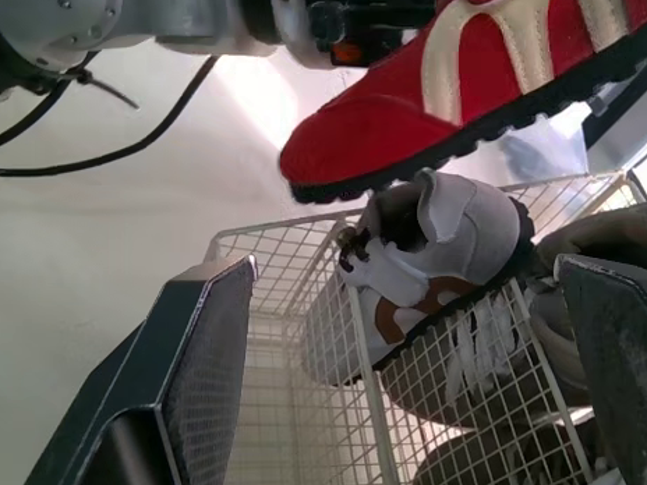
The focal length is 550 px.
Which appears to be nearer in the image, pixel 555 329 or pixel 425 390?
pixel 555 329

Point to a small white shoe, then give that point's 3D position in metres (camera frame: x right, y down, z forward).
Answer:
(432, 244), at (0.050, 0.001, 0.245)

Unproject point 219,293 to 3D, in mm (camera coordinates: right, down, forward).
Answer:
(-15, 7, 82)

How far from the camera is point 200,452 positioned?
71mm

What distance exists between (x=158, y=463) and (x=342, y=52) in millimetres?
186

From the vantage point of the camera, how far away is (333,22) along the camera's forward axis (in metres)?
0.20

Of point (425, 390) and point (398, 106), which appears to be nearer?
point (398, 106)

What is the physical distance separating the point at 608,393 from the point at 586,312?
1.4cm

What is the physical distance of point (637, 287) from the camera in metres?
0.07

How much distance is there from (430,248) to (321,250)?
0.10m

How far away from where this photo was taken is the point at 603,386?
8.2 centimetres

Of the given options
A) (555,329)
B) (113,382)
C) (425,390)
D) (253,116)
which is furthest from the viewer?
(253,116)

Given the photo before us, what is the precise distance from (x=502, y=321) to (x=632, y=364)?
0.22 metres

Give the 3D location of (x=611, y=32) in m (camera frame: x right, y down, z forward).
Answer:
(0.077, -0.056, 0.139)

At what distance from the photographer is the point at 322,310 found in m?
0.33

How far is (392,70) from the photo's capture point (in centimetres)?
17.4

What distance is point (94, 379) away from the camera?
65 millimetres

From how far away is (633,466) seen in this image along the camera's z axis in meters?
0.07
